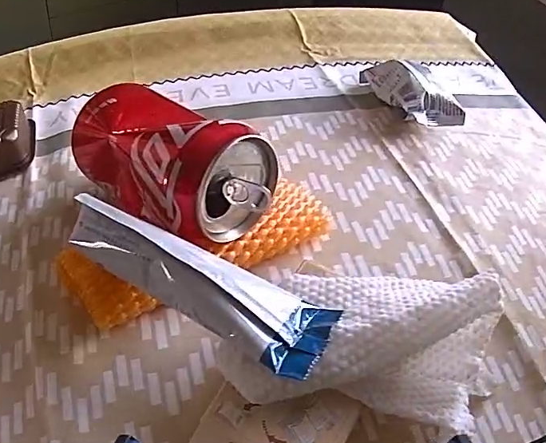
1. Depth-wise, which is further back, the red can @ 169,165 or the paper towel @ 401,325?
The red can
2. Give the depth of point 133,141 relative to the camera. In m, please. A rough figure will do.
Roughly 0.23 metres
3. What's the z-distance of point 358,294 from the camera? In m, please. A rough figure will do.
Roughly 0.21 metres
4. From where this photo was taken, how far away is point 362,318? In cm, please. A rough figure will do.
Roughly 19 centimetres
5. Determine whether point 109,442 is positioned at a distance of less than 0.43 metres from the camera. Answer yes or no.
Yes
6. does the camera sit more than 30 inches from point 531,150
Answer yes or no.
No
